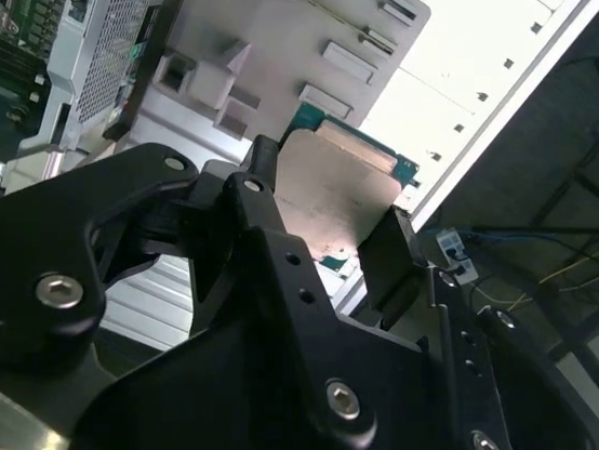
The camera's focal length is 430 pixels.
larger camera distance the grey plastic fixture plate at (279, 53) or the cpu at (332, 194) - the grey plastic fixture plate
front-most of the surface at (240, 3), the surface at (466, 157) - the surface at (240, 3)
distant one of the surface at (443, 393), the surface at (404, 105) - the surface at (404, 105)
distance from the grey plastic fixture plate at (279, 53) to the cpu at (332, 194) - 32.8 centimetres
